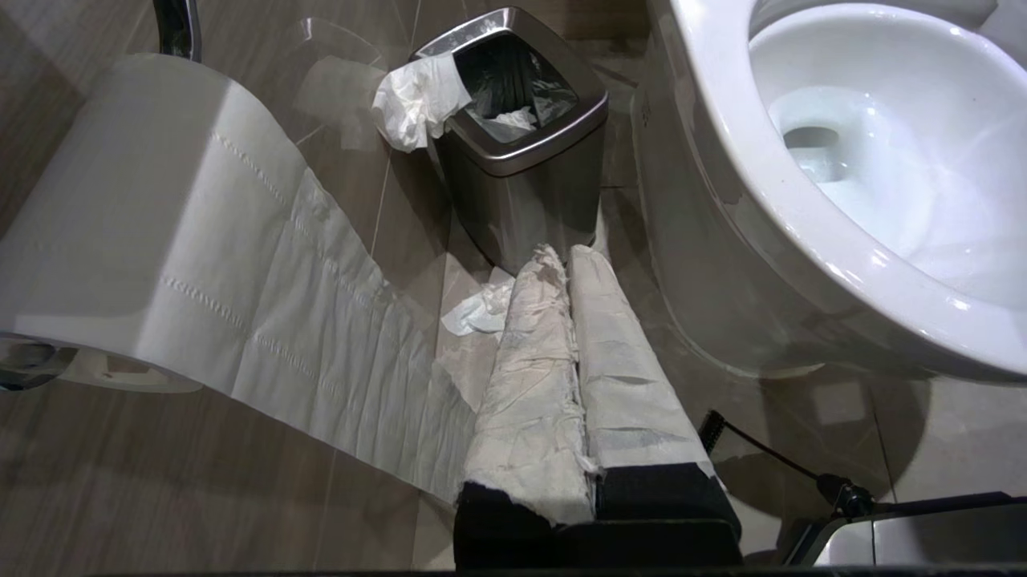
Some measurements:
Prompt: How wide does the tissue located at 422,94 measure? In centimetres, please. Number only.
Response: 10.4

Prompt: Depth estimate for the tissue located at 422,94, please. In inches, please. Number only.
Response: 23.0

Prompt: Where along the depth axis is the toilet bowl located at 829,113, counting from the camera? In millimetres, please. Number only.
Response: 591

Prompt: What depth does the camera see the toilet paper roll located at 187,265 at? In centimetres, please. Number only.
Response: 15.9

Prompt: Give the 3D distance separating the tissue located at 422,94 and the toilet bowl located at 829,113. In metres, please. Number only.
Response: 0.465

